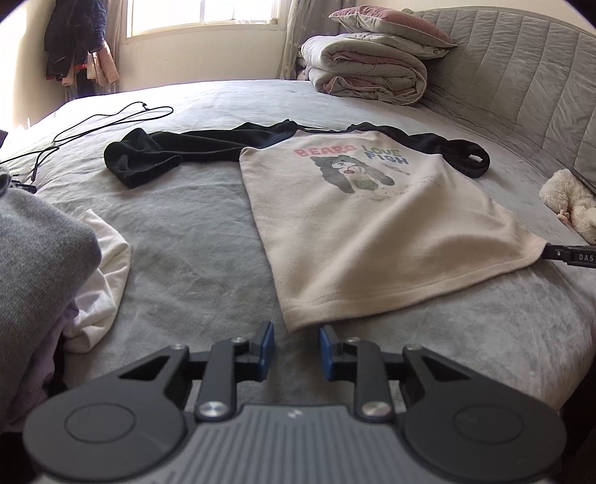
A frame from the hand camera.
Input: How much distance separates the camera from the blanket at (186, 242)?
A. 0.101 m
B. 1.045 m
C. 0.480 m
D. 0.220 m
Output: D
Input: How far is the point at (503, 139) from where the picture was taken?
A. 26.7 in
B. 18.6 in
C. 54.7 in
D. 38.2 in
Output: A
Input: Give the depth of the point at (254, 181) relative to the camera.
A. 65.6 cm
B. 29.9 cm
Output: B
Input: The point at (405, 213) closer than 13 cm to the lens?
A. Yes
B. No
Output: B
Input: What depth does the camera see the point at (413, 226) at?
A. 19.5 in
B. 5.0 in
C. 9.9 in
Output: C
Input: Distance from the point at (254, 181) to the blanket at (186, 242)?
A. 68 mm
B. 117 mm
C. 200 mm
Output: B
